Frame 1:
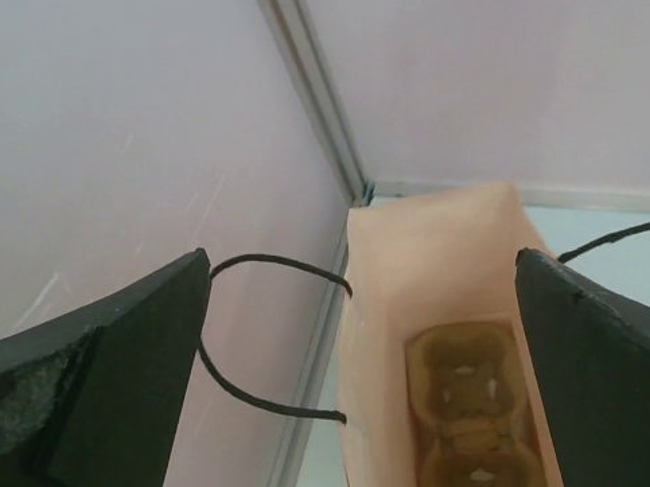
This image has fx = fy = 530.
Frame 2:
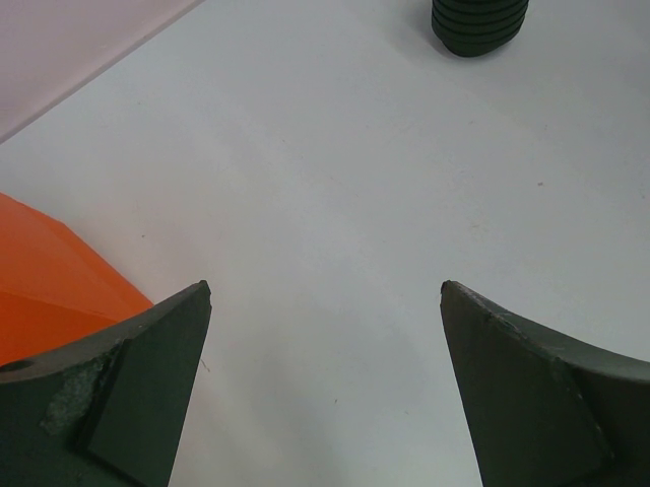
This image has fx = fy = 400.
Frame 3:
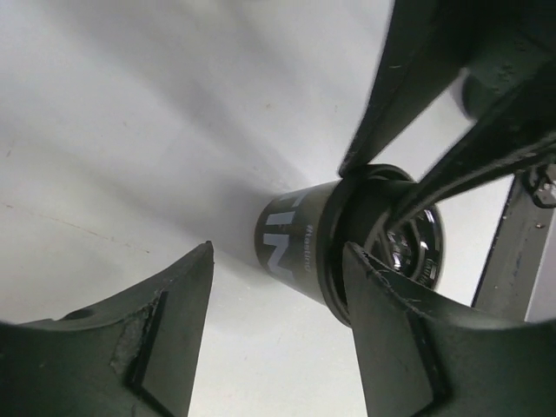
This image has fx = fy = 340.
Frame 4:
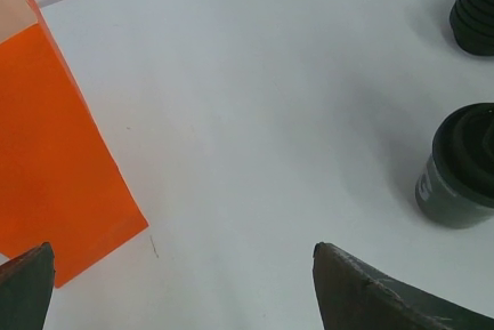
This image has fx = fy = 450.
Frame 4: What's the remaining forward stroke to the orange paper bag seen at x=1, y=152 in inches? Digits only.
4.1
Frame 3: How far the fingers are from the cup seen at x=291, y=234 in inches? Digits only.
1.9
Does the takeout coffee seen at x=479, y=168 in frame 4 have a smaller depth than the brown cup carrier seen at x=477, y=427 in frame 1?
yep
